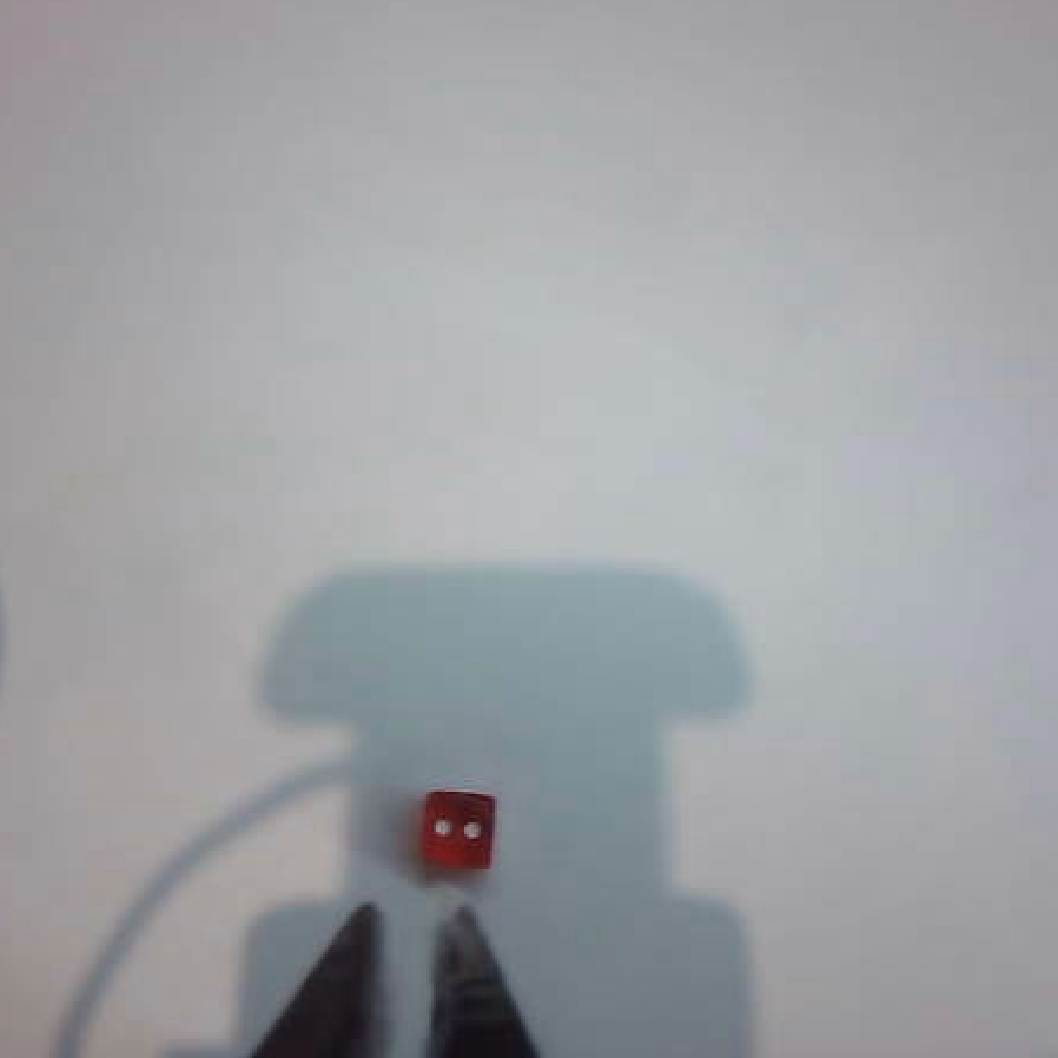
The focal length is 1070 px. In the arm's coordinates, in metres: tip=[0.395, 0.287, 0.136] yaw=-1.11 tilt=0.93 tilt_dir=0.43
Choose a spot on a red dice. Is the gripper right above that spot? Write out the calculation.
Red dice: pixel (458, 816)
Where the gripper would land: (444, 908)
Error right in the image ≈ 0.002 m
Error up in the image ≈ 0.013 m
Image right, in the arm's axes = (cos(yaw), sin(yaw)) = (cos(-1.11), sin(-1.11)) = (0.445, -0.896)
Image up, in the arm's axes = (-sin(yaw), cos(yaw)) = (0.896, 0.445)
Move = error right × image right + error up × image up = 0.002 × (0.445, -0.896) + 0.013 × (0.896, 0.445) = (0.013, 0.004) m
Target = tip + move = (0.395, 0.287) + (0.013, 0.004) = (0.408, 0.291) m
Length of the move = √(0.013² + 0.004²) = 0.014 m
Lined up (within 0.02 m)? 0.014 < 0.02, so yes
